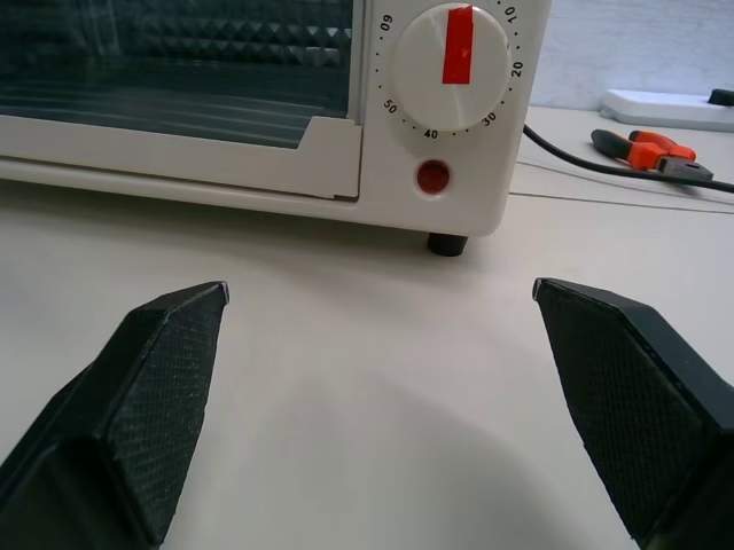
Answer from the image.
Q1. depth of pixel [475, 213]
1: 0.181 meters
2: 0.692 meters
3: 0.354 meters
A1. 1

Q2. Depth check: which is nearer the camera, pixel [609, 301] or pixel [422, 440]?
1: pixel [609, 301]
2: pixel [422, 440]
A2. 1

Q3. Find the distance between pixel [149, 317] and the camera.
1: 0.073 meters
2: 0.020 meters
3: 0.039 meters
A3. 1

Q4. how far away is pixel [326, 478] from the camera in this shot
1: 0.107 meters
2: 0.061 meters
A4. 1

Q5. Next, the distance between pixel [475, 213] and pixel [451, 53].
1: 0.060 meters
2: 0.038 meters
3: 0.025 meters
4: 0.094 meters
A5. 1

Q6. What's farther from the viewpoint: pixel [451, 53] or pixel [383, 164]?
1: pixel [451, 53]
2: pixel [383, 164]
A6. 2

